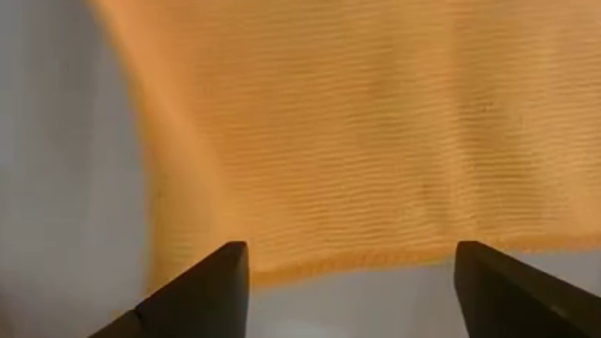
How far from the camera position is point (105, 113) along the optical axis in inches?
6.02

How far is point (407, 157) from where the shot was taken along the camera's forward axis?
150mm

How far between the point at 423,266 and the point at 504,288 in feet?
0.253

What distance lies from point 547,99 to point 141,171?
0.122m

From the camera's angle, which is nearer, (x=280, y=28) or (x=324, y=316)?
(x=280, y=28)

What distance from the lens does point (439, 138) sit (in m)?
0.148

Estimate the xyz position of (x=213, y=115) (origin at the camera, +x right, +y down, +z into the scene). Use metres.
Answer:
(-0.025, -0.016, 0.150)

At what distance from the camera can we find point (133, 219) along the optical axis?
0.161 metres

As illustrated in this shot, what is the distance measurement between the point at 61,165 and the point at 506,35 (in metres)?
0.136

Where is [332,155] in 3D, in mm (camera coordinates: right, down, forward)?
(10, -4, 151)

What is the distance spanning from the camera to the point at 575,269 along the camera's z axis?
6.24 inches

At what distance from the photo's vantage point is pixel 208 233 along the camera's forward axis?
159 mm

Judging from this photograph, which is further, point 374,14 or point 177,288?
point 374,14

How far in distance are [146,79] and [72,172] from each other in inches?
1.53

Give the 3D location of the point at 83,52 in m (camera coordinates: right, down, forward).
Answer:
(-0.062, -0.033, 0.149)

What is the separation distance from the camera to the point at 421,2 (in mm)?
138

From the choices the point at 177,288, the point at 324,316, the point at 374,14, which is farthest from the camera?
the point at 324,316

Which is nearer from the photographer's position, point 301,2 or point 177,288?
point 177,288

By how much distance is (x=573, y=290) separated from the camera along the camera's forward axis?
0.081 metres

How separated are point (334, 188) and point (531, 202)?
0.197 feet

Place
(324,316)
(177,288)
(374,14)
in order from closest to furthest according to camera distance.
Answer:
(177,288)
(374,14)
(324,316)

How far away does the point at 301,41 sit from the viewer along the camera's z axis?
14.3 centimetres

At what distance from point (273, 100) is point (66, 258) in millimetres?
85
